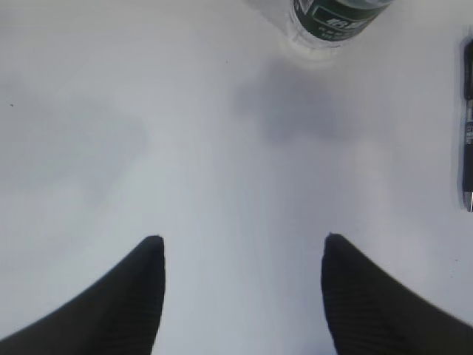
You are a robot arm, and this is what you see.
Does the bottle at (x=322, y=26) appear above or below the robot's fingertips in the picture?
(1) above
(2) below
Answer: (1)
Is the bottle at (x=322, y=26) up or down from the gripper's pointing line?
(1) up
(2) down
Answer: (1)
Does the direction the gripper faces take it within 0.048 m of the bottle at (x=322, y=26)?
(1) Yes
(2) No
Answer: (2)
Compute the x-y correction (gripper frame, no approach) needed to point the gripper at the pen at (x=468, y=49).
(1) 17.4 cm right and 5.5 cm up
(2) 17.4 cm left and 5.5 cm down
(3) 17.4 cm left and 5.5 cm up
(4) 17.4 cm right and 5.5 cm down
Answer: (1)
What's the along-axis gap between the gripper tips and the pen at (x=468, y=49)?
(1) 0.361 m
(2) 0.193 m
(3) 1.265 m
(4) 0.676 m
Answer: (2)
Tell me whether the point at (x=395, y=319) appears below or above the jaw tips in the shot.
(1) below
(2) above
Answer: (1)
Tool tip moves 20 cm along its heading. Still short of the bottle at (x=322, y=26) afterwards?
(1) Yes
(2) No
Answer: (2)
